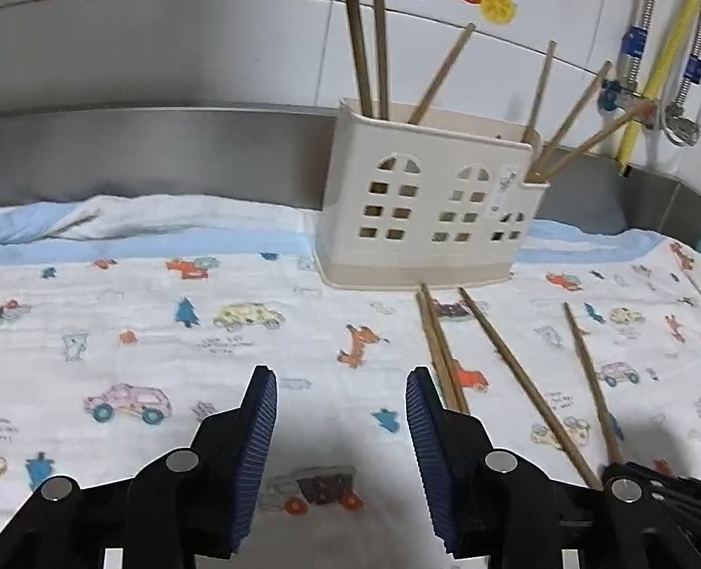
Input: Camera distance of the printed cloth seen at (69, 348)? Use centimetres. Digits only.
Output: 24.3
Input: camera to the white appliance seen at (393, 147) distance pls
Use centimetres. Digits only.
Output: No white appliance in this image
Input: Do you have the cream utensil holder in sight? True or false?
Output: True
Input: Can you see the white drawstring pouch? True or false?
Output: False
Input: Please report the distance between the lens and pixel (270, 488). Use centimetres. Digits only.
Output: 20.4
